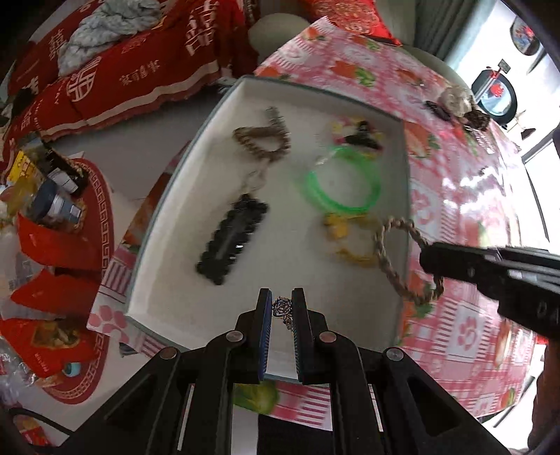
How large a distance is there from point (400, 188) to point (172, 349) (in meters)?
0.229

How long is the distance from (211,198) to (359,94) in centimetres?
27.6

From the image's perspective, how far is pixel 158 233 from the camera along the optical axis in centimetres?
16.0

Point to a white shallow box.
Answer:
[168, 280]

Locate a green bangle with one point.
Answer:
(338, 180)

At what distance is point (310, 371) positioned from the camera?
6.7cm

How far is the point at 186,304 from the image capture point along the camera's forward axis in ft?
0.542

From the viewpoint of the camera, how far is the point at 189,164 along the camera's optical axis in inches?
7.10

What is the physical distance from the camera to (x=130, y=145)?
82.1 centimetres

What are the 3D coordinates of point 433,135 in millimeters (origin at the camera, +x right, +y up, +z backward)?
(250, 172, -261)

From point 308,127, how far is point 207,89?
108.2 centimetres

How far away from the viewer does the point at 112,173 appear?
782 millimetres

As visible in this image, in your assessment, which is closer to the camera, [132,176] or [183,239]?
[183,239]

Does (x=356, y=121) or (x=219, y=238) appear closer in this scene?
(x=219, y=238)

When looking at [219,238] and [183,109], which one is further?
[183,109]

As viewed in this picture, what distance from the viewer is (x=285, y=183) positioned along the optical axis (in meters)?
0.202

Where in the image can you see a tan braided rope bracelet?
(396, 259)

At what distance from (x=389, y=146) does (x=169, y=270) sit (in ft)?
0.915

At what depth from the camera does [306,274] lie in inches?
7.09

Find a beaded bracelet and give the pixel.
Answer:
[263,140]

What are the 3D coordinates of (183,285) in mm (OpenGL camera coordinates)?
(-85, -40, -170)

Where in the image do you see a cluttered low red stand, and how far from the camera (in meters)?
(99, 201), 0.392 meters

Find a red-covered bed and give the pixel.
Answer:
(123, 63)
